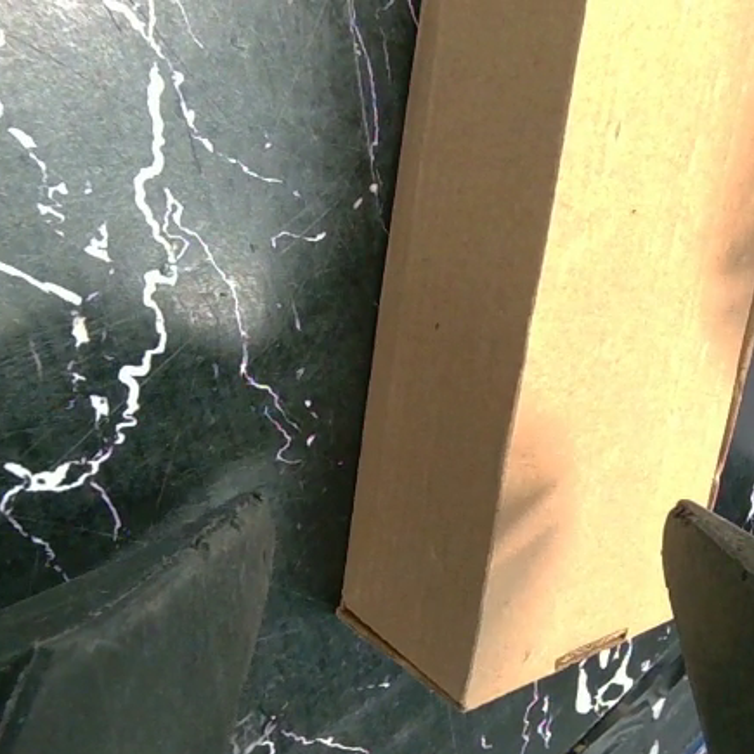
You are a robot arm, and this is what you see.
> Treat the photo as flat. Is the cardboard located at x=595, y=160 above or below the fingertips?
Above.
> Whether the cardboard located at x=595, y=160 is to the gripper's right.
yes
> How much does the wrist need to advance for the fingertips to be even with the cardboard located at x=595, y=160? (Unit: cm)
About 4.8 cm.
